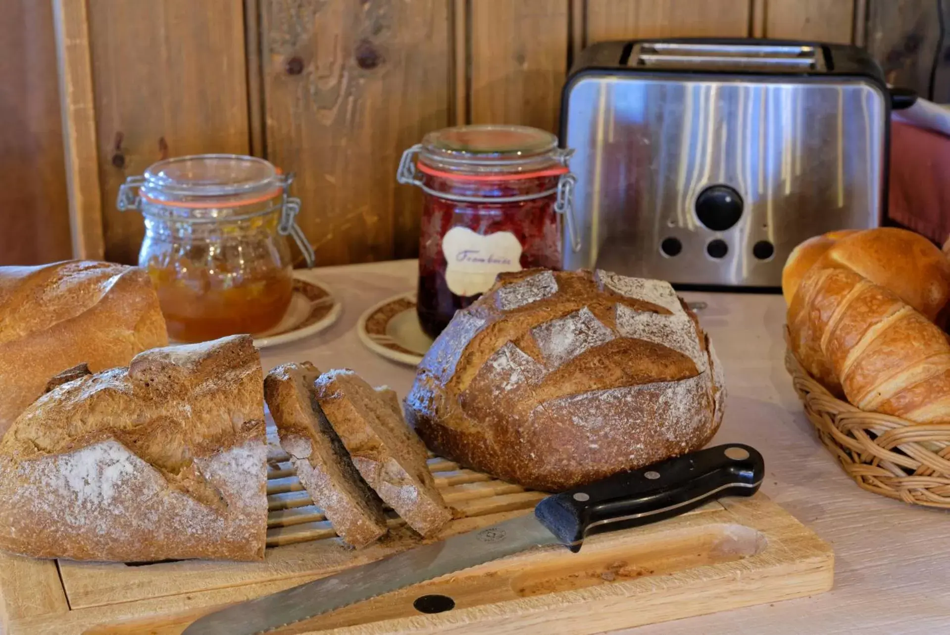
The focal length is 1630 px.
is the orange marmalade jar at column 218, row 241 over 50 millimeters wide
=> Yes
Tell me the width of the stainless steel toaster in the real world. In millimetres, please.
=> 245 millimeters
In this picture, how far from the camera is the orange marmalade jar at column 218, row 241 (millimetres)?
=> 1147 millimeters
